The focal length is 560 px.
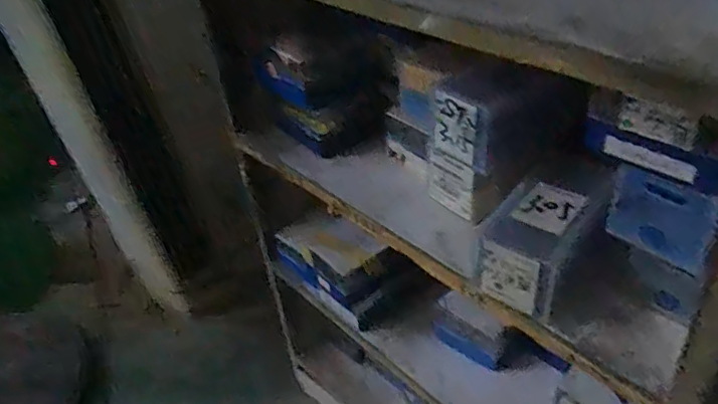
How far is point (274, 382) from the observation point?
91.5 cm

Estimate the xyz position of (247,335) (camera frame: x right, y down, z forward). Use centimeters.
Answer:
(-20.4, 24.5, 102.6)

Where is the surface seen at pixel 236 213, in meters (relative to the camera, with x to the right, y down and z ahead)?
(-0.225, 0.021, 1.029)

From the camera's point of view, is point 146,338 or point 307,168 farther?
point 146,338

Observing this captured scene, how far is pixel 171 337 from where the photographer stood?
3.518 feet

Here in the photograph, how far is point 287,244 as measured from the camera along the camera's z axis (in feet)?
2.305

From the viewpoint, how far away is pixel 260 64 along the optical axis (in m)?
0.564

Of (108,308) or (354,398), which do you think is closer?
(354,398)

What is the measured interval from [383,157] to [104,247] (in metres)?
0.956

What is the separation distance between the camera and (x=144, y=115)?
2.730 ft

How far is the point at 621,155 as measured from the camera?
1.060ft

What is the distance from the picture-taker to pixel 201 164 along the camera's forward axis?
892 millimetres

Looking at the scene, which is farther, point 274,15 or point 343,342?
point 343,342

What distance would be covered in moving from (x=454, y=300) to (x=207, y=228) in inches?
26.09

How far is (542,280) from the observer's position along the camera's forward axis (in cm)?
36.5

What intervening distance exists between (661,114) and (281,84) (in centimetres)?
40.4

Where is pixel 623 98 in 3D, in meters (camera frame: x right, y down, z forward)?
(0.147, -0.057, 0.309)

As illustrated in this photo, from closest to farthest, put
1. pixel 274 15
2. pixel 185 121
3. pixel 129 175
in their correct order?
pixel 274 15, pixel 185 121, pixel 129 175

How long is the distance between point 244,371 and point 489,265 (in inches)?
26.69

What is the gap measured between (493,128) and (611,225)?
0.349 ft

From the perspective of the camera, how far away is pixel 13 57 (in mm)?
956

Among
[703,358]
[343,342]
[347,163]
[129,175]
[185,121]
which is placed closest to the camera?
[703,358]
